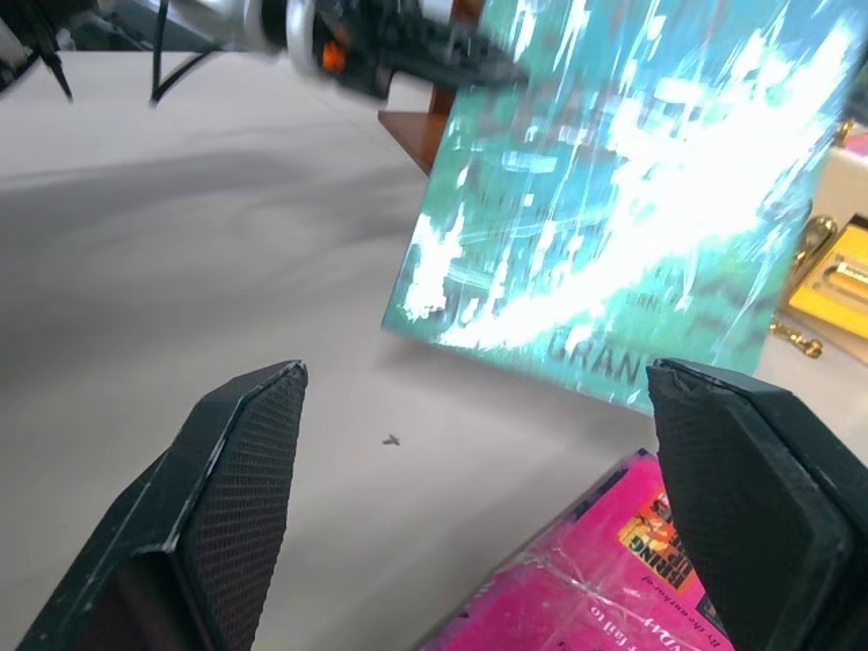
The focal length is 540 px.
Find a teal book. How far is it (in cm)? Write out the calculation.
Location: (610, 232)
Edge pixels: (453, 108), (802, 222)
Size in pixels = sqrt((802 - 453)^2 + (222 - 108)^2) = 367 px
Real size ≈ 16.0 cm
Depth = focal length * real size / size in pixels = 540 * 16.0 / 367 = 23.5 cm
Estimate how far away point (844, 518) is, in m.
0.058
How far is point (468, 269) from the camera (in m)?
0.243
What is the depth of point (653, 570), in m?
0.203
